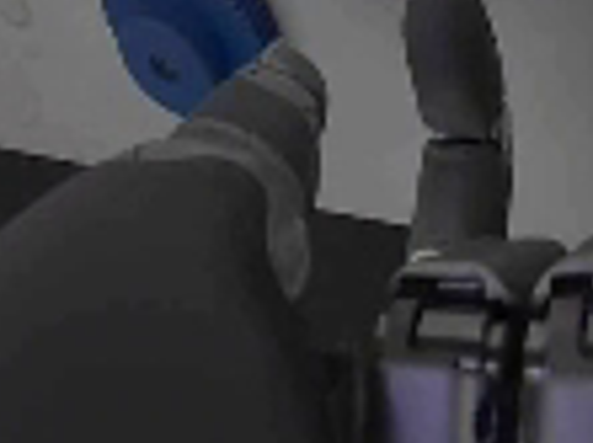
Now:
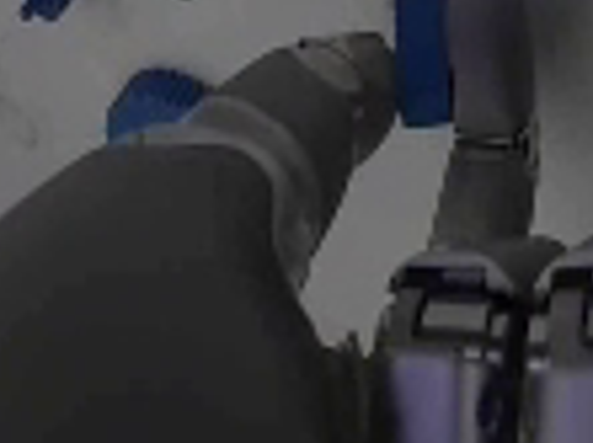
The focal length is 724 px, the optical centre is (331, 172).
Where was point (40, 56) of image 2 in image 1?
out of view
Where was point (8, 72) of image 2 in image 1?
out of view
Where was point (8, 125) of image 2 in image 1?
out of view
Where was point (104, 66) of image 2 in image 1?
out of view
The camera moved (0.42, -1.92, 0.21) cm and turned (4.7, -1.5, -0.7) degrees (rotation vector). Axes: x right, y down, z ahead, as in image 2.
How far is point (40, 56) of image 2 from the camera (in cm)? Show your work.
Same point in image 1: out of view, so can't triangulate
Depth by eye ~ 24.5 cm
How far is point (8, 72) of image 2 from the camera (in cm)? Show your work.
Same point in image 1: out of view, so can't triangulate
Depth by eye ~ 26.4 cm
